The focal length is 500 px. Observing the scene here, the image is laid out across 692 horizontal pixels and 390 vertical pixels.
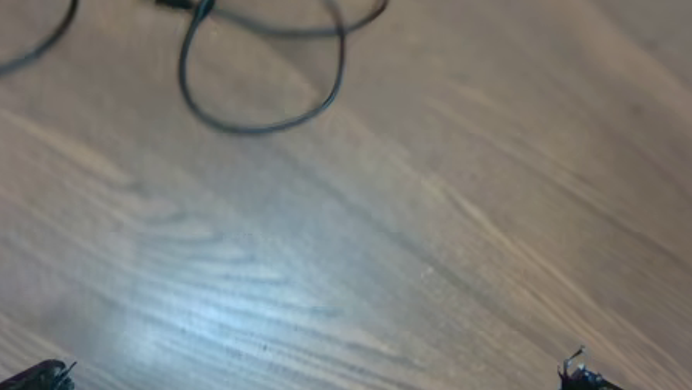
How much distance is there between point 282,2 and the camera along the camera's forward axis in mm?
458

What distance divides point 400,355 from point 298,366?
9.0 centimetres

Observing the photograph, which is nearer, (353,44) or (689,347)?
(353,44)

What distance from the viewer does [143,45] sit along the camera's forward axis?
0.39m

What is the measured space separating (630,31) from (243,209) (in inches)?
23.07

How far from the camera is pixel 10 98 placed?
0.34m

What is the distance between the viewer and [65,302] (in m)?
0.32

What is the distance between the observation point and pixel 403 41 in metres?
0.51

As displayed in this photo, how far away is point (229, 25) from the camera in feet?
1.41

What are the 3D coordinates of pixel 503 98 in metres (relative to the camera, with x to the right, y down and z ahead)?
(0.168, -0.103, 0.547)

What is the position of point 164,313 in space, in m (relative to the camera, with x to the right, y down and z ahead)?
(-0.128, 0.083, 0.346)

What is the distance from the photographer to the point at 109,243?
343 millimetres

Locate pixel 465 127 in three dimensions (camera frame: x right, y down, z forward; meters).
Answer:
(0.119, -0.067, 0.512)

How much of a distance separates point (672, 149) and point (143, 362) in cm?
66.3

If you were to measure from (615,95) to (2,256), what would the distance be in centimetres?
65.8

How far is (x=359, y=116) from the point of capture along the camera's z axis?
0.46 meters

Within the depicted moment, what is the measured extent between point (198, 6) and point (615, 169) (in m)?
0.49

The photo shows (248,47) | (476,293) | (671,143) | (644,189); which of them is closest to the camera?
(248,47)

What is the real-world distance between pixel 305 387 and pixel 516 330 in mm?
215

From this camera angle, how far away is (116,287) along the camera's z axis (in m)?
0.34

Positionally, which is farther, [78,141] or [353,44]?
[353,44]

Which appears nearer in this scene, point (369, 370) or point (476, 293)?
point (369, 370)

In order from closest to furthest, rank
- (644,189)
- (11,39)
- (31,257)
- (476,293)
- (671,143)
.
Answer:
1. (31,257)
2. (11,39)
3. (476,293)
4. (644,189)
5. (671,143)
